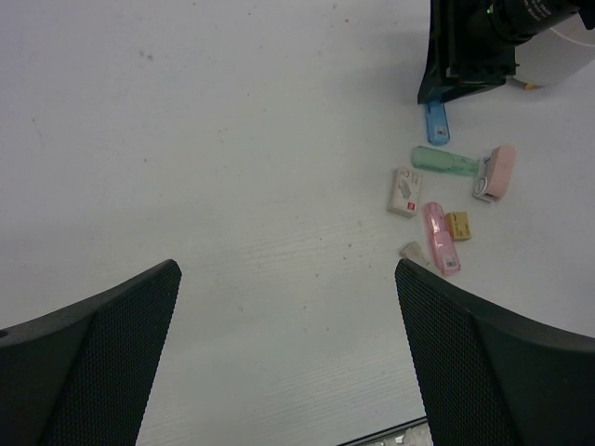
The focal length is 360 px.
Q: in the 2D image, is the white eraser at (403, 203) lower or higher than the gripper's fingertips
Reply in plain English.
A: In the 2D image, the white eraser at (403, 203) appears higher than the gripper's fingertips.
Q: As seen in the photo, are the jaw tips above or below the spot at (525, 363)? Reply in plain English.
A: The jaw tips appear above the spot at (525, 363) in the photo.
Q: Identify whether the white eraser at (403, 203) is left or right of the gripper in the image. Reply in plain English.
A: To line up with the white eraser at (403, 203), the gripper must shift right.
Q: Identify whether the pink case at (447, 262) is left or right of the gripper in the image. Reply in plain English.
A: To line up with the pink case at (447, 262), the gripper must shift right.
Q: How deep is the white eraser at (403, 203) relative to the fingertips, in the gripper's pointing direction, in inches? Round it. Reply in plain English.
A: The white eraser at (403, 203) lies ahead of the gripper tips, along the gripper axis, by 8 inches.
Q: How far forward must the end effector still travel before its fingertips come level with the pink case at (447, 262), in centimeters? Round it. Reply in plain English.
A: The pink case at (447, 262) lies ahead of the gripper tips, along the gripper axis, by 16 centimeters.
